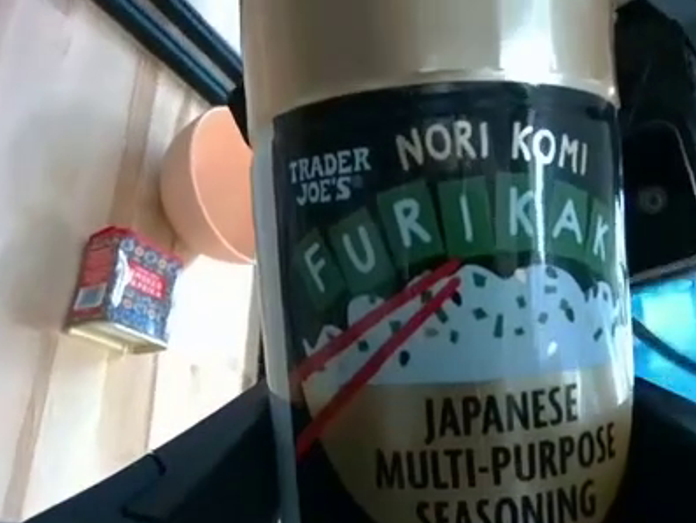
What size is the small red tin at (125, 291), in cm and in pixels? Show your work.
Physical size ≈ 8.5 cm
Edges: (112, 344), (140, 237)
Size in the image = √((140 - 112)² + (344 - 237)²) = 111 px
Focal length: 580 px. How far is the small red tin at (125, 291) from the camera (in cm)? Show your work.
Depth = focal length × physical size / size in the image = 580 × 8.5 / 111 = 44.4 cm
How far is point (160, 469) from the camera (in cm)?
7.0
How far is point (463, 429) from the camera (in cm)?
7.2
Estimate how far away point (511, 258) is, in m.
0.072
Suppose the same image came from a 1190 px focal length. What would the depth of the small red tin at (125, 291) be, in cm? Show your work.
Depth = focal length × physical size / size in the image = 1190 × 8.5 / 111 = 91.1 cm
